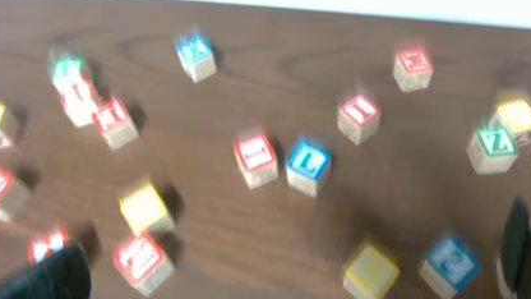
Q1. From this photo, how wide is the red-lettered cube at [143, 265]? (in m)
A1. For the red-lettered cube at [143, 265], the width is 0.044 metres.

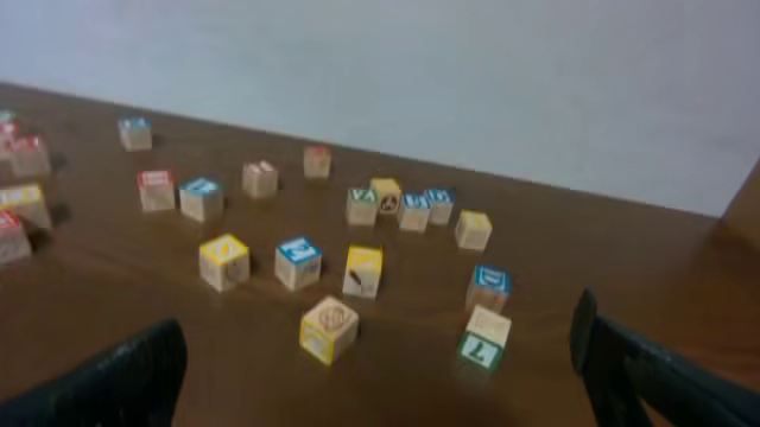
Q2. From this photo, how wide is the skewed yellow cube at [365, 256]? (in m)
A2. For the skewed yellow cube at [365, 256], the width is 0.029 metres.

